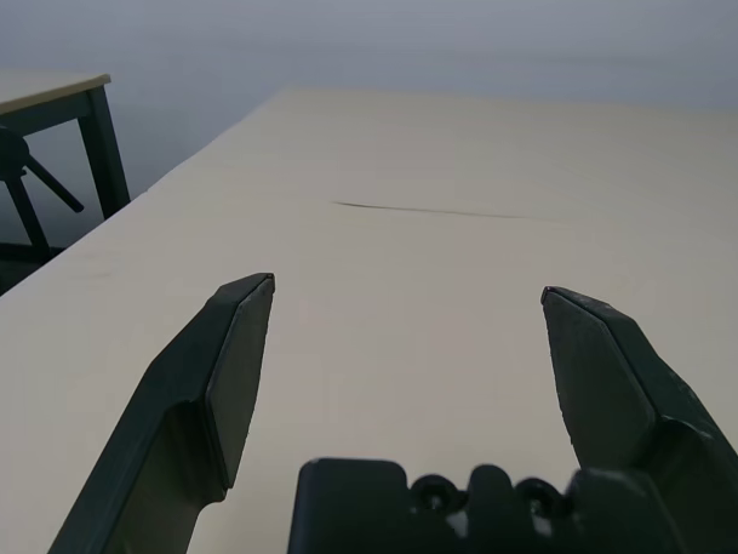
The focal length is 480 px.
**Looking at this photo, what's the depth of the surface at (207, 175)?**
around 50 centimeters

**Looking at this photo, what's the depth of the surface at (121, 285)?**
around 31 centimeters

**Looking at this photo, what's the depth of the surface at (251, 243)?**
around 36 centimeters

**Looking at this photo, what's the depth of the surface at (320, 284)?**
around 31 centimeters

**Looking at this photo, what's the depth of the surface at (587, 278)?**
around 31 centimeters

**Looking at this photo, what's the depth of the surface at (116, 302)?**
around 30 centimeters

